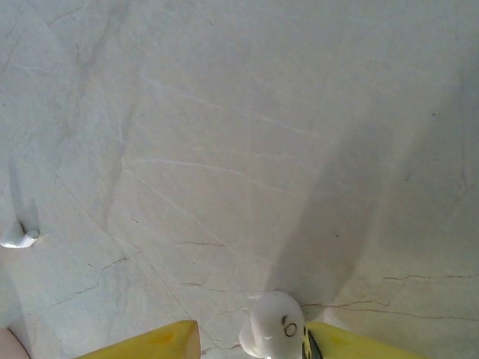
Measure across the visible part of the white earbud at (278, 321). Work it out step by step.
Physical size ~ 2.0 cm
Edges: (264, 358), (289, 295)
Size in pixels = sqrt((289 - 264)**2 + (358 - 295)**2) = 68 px
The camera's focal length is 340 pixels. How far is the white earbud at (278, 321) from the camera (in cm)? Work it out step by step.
Distance = focal length * physical size / size in pixels = 340 * 2.0 / 68 = 10.0 cm
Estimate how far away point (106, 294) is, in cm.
17.7
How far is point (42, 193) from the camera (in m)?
0.186
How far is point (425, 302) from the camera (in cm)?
8.2
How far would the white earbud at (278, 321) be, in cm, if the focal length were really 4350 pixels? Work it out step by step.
Distance = focal length * physical size / size in pixels = 4350 * 2.0 / 68 = 127.9 cm
